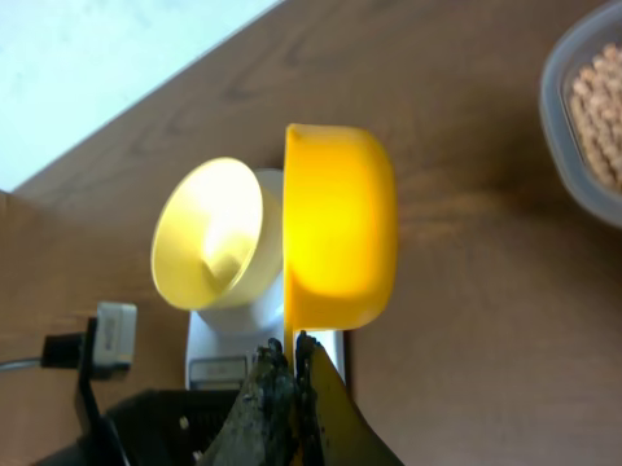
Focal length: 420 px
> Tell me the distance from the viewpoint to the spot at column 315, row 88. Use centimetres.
roughly 42.2cm
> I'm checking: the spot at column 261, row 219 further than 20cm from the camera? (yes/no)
yes
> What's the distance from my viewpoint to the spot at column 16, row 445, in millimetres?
roughly 522mm
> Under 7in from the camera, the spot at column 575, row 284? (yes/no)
no
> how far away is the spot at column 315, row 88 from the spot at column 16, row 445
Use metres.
roughly 0.588m
